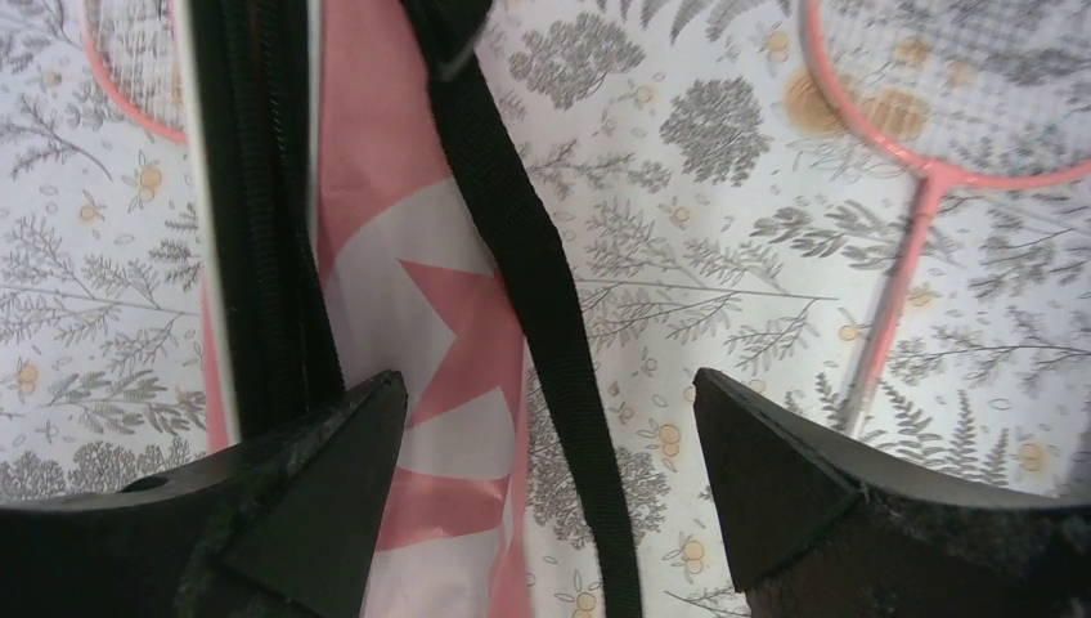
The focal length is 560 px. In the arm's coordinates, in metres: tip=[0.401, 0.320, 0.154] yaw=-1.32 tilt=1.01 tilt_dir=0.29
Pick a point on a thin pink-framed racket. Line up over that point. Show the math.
Thin pink-framed racket: pixel (948, 76)
Spot straight below the gripper: (569, 386)
Gap right in the picture ≈ 0.211 m
Gap up in the picture ≈ 0.167 m
Picture right, in the arm's axes = (cos(yaw), sin(yaw)) = (cos(-1.32), sin(-1.32)) = (0.248, -0.969)
Picture up, in the arm's axes = (-sin(yaw), cos(yaw)) = (0.969, 0.248)
Move = gap right × picture right + gap up × picture up = 0.211 × (0.248, -0.969) + 0.167 × (0.969, 0.248) = (0.214, -0.163) m
Target = tip + move = (0.401, 0.320) + (0.214, -0.163) = (0.615, 0.157) m
Distance to move = √(0.214² + (-0.163)²) = 0.269 m
Lined up already (within 0.02 m)? 0.269 ≥ 0.02, so no
